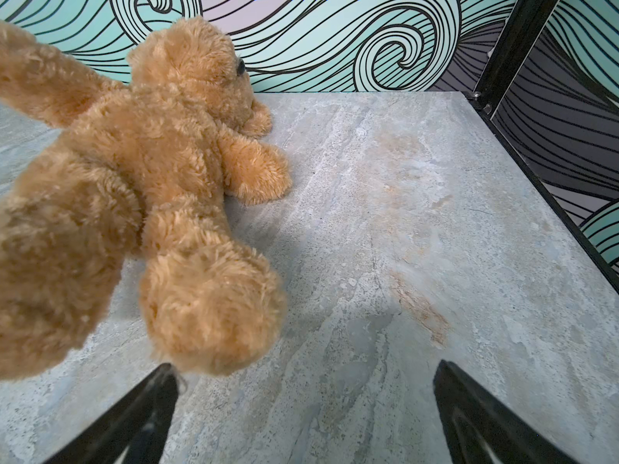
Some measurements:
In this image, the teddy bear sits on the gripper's left.
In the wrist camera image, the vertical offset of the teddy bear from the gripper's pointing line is 3.7 centimetres up.
